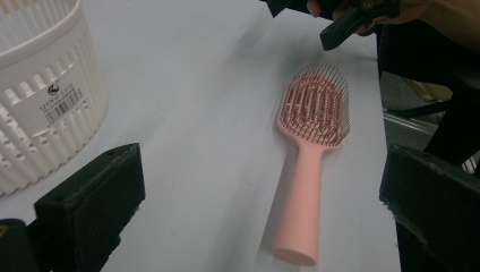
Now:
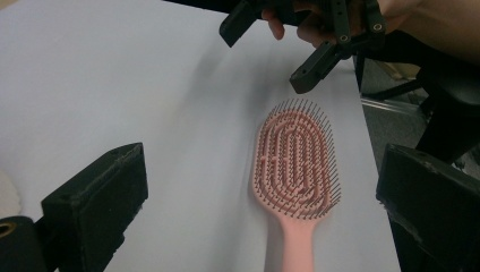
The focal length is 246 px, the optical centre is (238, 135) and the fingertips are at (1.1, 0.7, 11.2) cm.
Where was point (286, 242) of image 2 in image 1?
[300, 158]
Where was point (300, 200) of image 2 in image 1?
[315, 133]
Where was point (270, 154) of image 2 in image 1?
[294, 102]
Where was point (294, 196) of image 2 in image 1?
[311, 130]
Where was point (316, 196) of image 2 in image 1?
[329, 133]
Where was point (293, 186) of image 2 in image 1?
[311, 124]
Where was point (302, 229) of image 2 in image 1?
[314, 149]
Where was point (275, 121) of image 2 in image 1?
[301, 81]
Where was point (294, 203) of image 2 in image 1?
[310, 133]
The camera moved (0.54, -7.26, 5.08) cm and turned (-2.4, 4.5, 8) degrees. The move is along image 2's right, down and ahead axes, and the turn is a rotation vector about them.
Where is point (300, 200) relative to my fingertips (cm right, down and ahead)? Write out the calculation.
In image 1: (315, 133)
Lens distortion: small
Corrected for the turn = (315, 133) rotated by (2.4, -4.5, -8) degrees = (293, 114)
Shift in y = 114 - 200 = -86 px
Pixels from centre = 114 - 135 = -21 px
Depth = (focal length * move down - pixels from centre * move ahead) / shift = (246 * (-7.26) - (-21) * 5.08) / (-86) = (-1785.96 - (-106.68)) / (-86) = -1679.28 / (-86) = 19.5 cm
Right of the camera = (x - centre x) * depth / focal length = (300 - 238) * 19.5 / 246 = 4.9 cm
Down from the camera = (y - centre y) * depth / focal length = (200 - 135) * 19.5 / 246 = 5.2 cm
From the fingertips = (right, down, depth) - fingertips = (4.9, 5.2, 19.5) - (1.1, 0.7, 11.2) = (3.8, 4.5, 8.3) cm
Between the fingers? no
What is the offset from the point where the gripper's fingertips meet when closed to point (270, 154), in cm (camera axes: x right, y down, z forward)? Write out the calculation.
In image 1: (294, 102)
Lens distortion: small
Corrected for the turn = (294, 102) rotated by (2.4, -4.5, -8) degrees = (269, 86)
Shift in y = 86 - 154 = -68 px
Pixels from centre = 86 - 135 = -49 px
Depth = (focal length * move down - pixels from centre * move ahead) / shift = (246 * (-7.26) - (-49) * 5.08) / (-68) = (-1785.96 - (-248.92)) / (-68) = -1537.04 / (-68) = 22.6 cm
Right of the camera = (x - centre x) * depth / focal length = (270 - 238) * 22.6 / 246 = 2.9 cm
Down from the camera = (y - centre y) * depth / focal length = (154 - 135) * 22.6 / 246 = 1.7 cm
From the fingertips = (right, down, depth) - fingertips = (2.9, 1.7, 22.6) - (1.1, 0.7, 11.2) = (1.8, 1.0, 11.4) cm
Between the fingers? no
